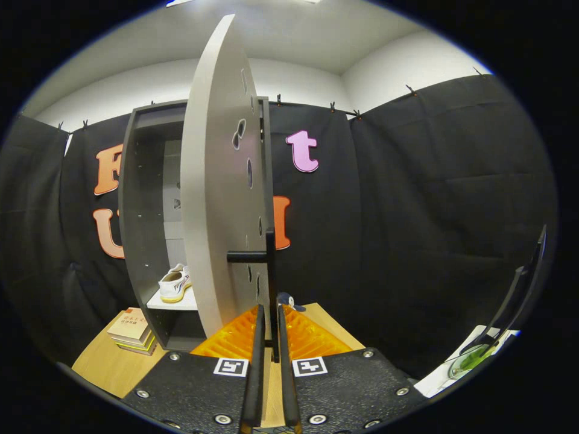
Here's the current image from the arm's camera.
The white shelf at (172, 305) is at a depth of 38.6 centimeters.
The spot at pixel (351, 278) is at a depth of 103.9 centimeters.
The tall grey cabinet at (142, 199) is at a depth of 44.0 centimeters.
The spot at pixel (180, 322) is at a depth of 53.9 centimeters.
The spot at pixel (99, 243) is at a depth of 60.2 centimeters.
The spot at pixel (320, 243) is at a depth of 98.6 centimeters.
